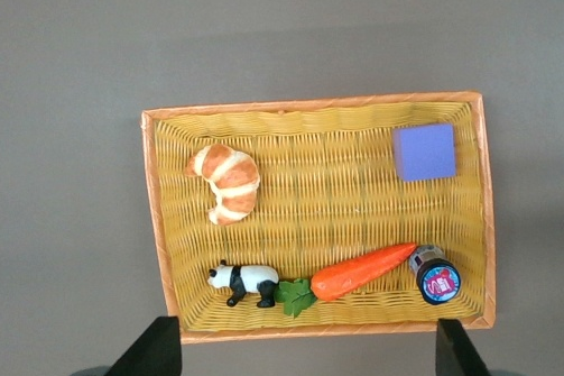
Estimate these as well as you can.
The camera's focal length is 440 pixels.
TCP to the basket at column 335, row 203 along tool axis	15.9 inches.
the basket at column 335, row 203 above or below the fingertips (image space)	Above.
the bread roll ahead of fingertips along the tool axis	14.0 inches.
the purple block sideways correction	Right: 4.4 inches.
